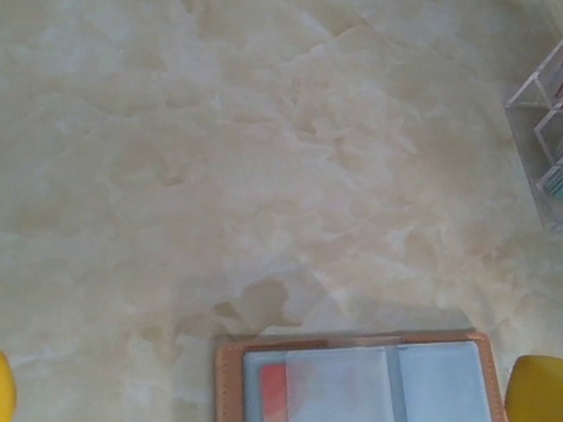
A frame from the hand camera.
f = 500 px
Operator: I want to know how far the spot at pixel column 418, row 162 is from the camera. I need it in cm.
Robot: 31.5
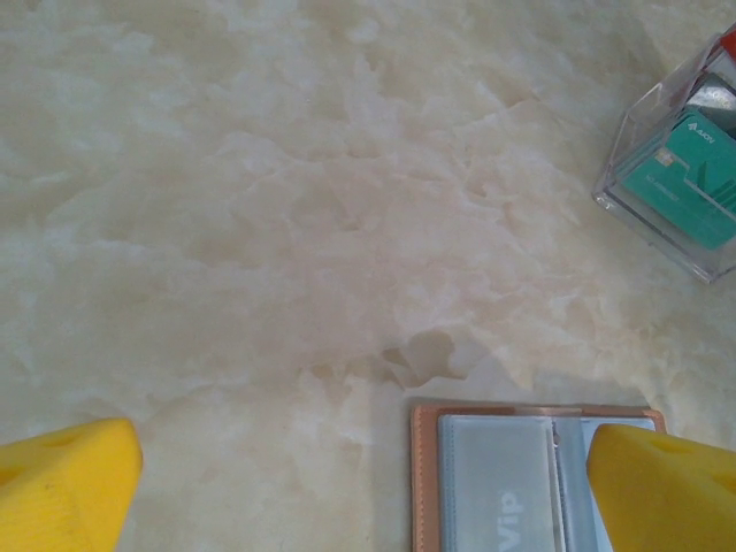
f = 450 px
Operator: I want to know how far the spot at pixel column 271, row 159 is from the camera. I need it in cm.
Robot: 23.5
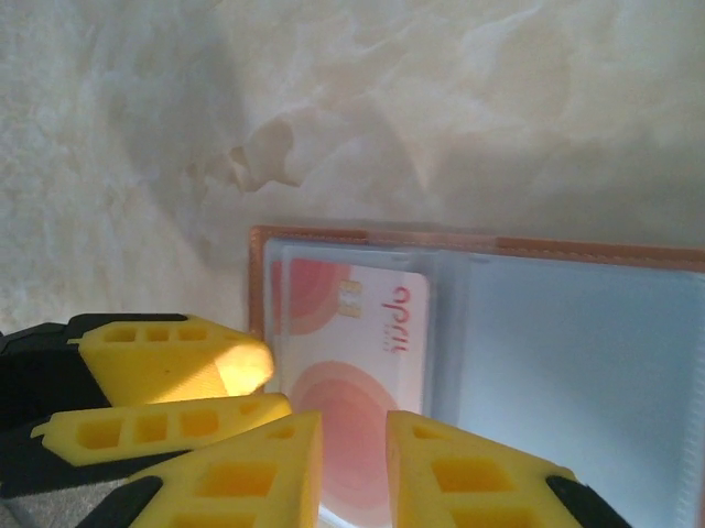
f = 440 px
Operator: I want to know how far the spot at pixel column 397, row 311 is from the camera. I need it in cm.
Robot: 12.7
